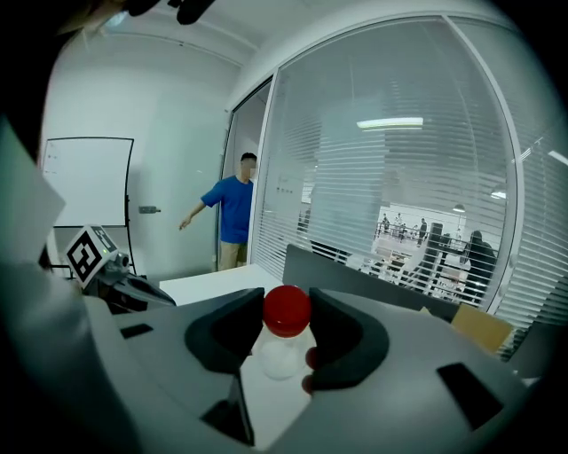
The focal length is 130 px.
Depth to point (190, 292), please. No need to be exact. Reply in plain English.
Maybe 51 cm.

Which is further into the scene, point (305, 106) or point (373, 269)? Reply in plain English.
point (305, 106)

Is point (296, 231) nearer the camera than point (211, 215) is?
yes

Say which is nearer to the lens: point (239, 180) or point (255, 140). Reply in plain English.
Point (239, 180) is the nearer one.

